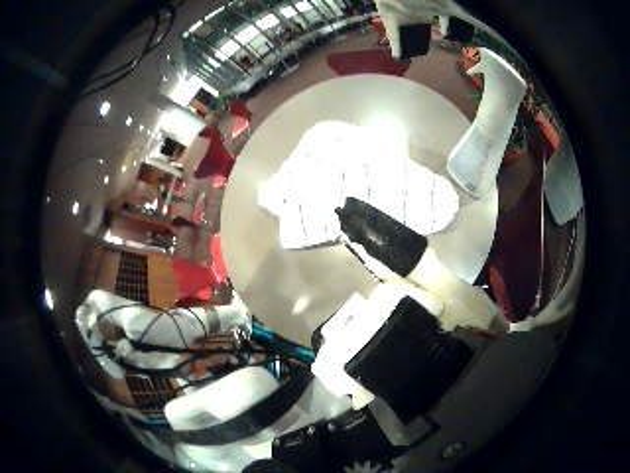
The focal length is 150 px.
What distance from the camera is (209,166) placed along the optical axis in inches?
47.21

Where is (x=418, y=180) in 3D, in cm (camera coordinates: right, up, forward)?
(20.3, 10.1, 24.2)

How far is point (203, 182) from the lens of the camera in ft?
9.341

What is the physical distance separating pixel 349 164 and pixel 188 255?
144.05 inches

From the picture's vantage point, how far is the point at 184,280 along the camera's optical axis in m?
0.914

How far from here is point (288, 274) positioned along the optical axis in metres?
0.370

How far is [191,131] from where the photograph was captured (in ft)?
10.997

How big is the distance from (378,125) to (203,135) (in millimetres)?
3053

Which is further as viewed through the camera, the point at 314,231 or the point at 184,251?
the point at 184,251

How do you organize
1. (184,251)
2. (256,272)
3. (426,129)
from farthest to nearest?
(184,251) > (256,272) > (426,129)

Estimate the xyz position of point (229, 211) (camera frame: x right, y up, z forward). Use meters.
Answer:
(-0.355, 0.088, 0.582)

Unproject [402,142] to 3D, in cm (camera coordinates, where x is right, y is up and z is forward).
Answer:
(21.0, 21.1, 28.5)

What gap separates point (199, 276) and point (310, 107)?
1455 millimetres

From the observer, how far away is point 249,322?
0.505 m

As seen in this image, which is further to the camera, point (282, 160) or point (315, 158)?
point (282, 160)

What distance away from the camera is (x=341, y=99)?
0.408 metres

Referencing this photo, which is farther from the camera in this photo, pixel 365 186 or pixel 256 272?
pixel 256 272

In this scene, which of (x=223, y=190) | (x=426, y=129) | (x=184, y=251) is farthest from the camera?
(x=184, y=251)

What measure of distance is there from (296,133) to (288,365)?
942mm

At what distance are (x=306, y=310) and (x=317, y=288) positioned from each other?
0.206 ft

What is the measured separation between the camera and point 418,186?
24.3 centimetres

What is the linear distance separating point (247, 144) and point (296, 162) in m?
0.444

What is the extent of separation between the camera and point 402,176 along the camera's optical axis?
26.1 cm
